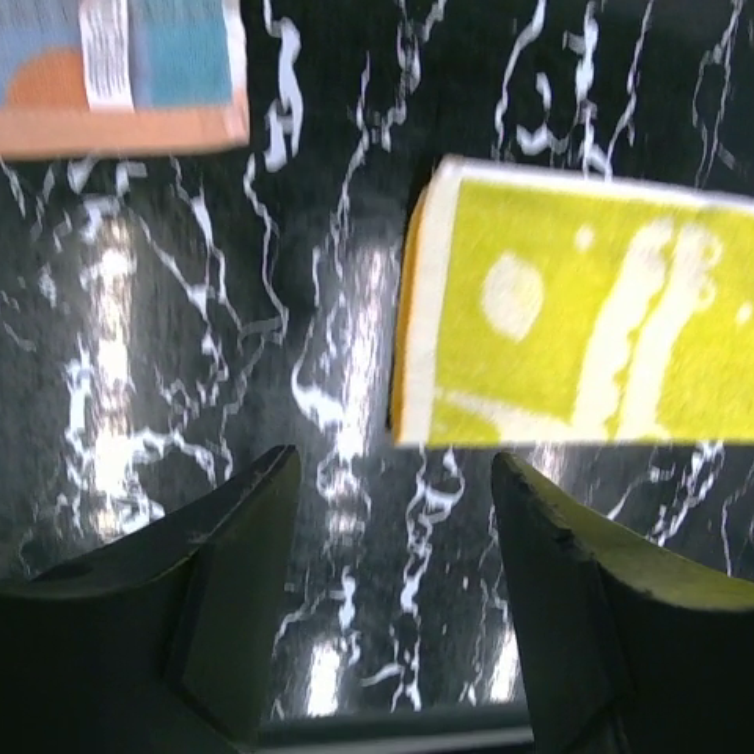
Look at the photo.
The orange towel seen at 71,79 is to the right of the end effector, true?
no
Robot, how far forward along the gripper's axis is the orange towel seen at 71,79 from your fingertips?
13.7 cm
